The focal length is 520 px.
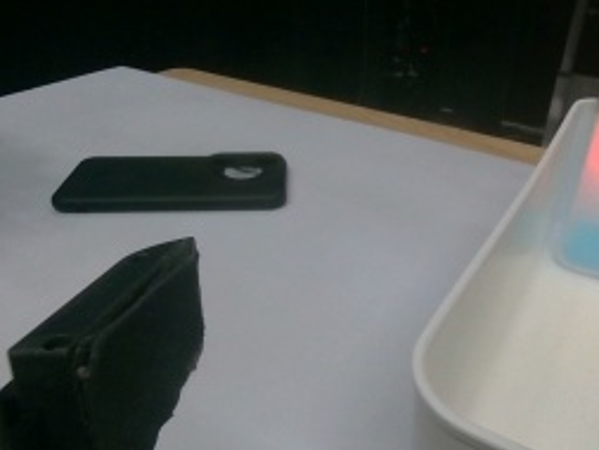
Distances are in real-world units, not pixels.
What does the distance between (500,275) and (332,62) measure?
4.913ft

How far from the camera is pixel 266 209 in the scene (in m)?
0.380

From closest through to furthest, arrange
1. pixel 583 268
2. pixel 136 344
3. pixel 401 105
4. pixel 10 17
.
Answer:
pixel 136 344, pixel 583 268, pixel 10 17, pixel 401 105

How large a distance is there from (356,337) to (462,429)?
0.531 feet

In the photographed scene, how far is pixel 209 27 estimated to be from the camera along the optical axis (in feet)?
5.297

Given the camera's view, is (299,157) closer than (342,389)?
No

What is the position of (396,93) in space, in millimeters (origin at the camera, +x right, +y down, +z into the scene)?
(364, -487, 1889)

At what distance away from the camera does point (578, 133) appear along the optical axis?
29.5cm

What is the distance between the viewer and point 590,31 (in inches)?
57.90

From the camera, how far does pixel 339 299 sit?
0.291 metres

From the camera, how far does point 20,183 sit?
42.6cm

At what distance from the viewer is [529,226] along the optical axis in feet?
0.752

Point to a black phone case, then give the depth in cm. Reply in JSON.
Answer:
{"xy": [171, 181], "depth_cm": 40.2}

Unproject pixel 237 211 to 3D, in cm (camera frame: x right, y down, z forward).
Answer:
(-4.3, -0.9, 37.9)

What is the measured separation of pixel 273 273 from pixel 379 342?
84 millimetres

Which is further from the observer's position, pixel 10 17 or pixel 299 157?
pixel 10 17

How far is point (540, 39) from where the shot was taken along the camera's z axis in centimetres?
160.8

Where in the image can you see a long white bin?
(481, 311)

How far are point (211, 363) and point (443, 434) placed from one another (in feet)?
0.540
